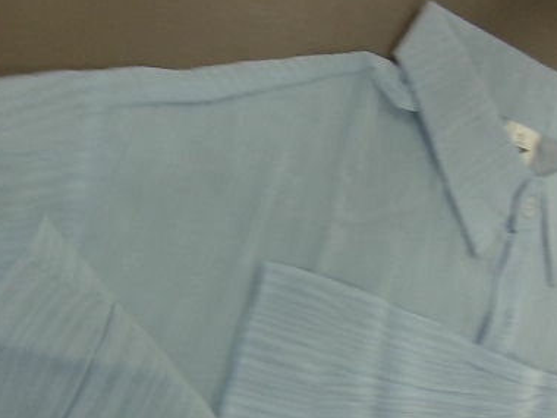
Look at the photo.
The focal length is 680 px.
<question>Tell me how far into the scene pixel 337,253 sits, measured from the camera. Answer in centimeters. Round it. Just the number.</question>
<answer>33</answer>
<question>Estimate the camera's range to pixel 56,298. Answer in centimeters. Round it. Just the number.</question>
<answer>23</answer>
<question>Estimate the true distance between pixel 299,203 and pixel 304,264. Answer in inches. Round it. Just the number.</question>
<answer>1</answer>
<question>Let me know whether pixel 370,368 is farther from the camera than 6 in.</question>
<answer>yes</answer>
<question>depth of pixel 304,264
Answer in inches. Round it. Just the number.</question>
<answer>13</answer>
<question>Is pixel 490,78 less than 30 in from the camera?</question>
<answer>yes</answer>
